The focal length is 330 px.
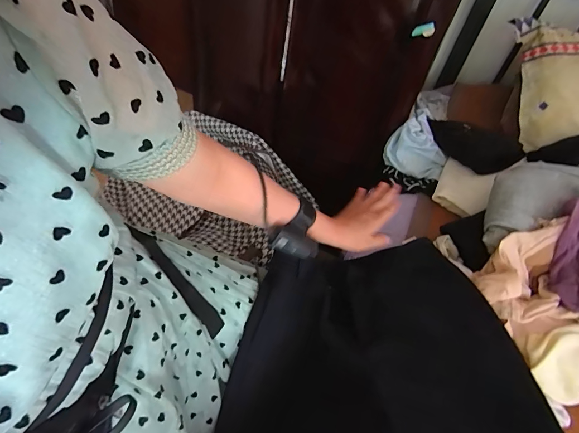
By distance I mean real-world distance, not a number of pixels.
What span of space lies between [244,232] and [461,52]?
52.60 inches

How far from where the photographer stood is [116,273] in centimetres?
34.9

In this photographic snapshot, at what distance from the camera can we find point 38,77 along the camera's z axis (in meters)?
0.169

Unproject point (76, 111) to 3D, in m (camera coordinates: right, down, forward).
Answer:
(-0.127, -0.063, 0.192)

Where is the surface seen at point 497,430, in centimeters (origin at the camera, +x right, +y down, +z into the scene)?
(27.4, 28.1, 45.5)

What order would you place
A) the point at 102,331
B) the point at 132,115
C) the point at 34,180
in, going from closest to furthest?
the point at 34,180, the point at 132,115, the point at 102,331

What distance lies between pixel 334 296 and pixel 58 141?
516mm

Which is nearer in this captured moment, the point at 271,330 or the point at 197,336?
the point at 197,336

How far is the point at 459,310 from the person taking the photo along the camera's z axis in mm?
543

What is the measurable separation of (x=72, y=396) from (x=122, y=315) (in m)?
0.075

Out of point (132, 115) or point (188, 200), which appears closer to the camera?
point (132, 115)

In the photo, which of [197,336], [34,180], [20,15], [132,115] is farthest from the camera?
[197,336]

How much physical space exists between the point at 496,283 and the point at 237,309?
1.358 ft

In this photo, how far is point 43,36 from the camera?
156mm

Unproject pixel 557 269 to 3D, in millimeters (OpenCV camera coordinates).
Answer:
(446, 88, 560)

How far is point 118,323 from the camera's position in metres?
0.333

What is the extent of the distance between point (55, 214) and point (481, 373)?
21.70 inches

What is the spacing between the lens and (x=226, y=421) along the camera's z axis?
0.532 m

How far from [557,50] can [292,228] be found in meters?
0.913

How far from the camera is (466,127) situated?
83.7 cm

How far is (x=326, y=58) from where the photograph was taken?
166.3 cm

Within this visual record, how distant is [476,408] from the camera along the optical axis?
18.56 inches
